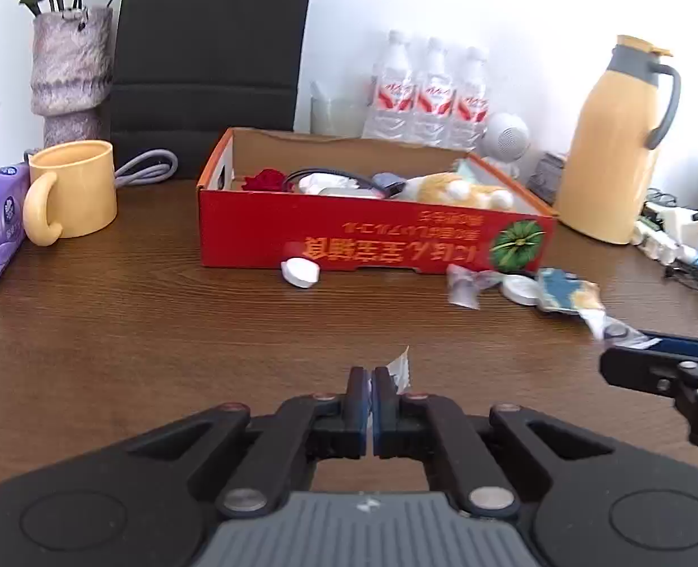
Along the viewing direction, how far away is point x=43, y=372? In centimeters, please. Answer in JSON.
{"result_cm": 21.2}

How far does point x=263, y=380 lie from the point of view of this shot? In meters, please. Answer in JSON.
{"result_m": 0.246}

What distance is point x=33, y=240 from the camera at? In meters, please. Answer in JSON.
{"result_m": 0.297}

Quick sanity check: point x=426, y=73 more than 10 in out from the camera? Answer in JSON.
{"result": true}

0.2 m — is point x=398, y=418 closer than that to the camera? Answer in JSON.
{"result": true}

